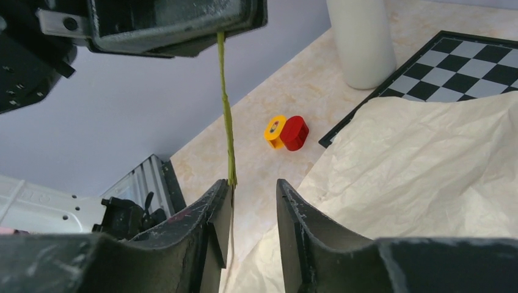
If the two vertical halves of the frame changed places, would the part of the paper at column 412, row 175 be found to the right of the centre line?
No.
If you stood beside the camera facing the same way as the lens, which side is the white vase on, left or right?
Right.
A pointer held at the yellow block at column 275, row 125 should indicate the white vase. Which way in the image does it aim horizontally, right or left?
Right.
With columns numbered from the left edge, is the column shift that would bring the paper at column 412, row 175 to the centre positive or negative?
Negative.
